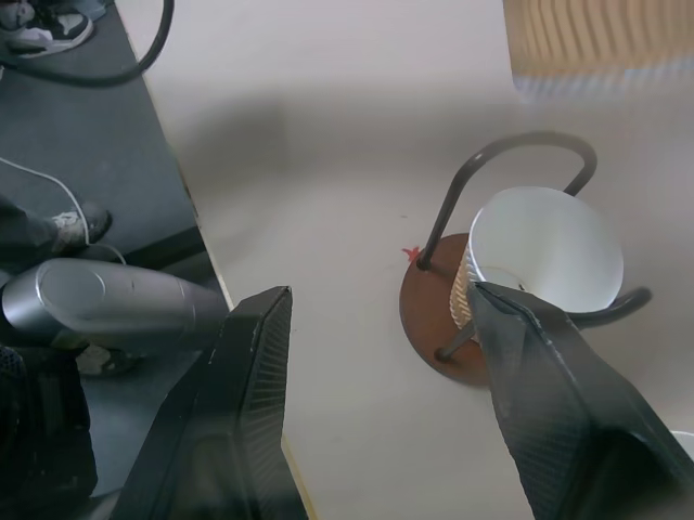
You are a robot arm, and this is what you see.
What's the range from the camera to the spot at pixel (156, 333), in inches? A rough figure will do. Answer in a sentence.
Seen from the camera, the spot at pixel (156, 333) lies at a depth of 19 inches.
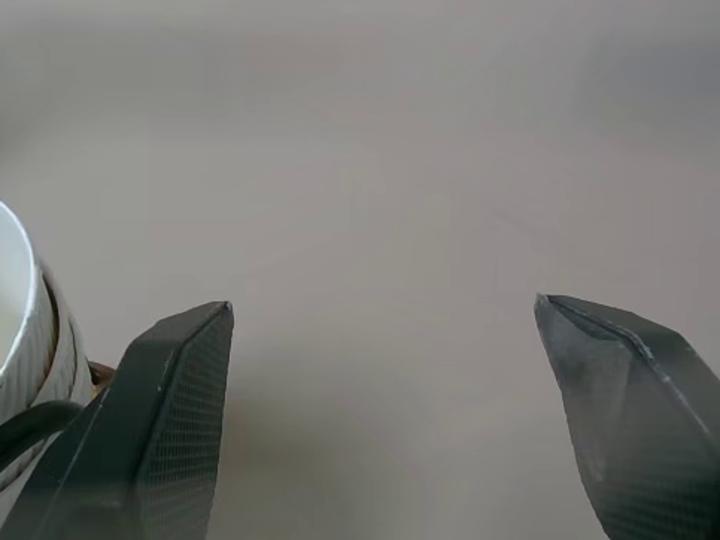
What's the range from the camera to the spot at pixel (43, 321), in inches? A rough figure will do. Answer in a sentence.
Seen from the camera, the spot at pixel (43, 321) lies at a depth of 5 inches.
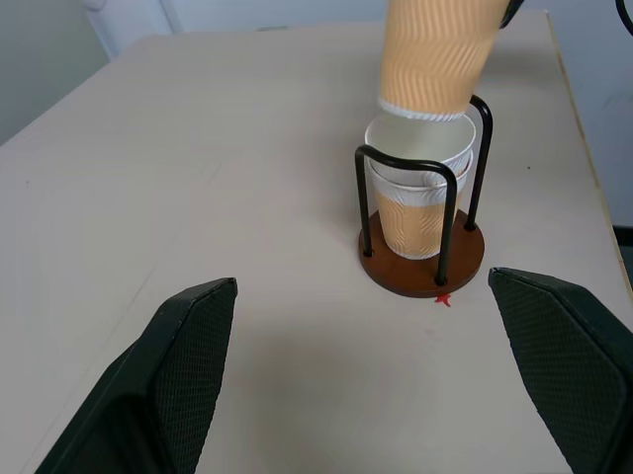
What's the range from the camera to the spot at pixel (214, 341), in inches? A rough figure will do. Answer in a sentence.
Seen from the camera, the spot at pixel (214, 341) lies at a depth of 3 inches.
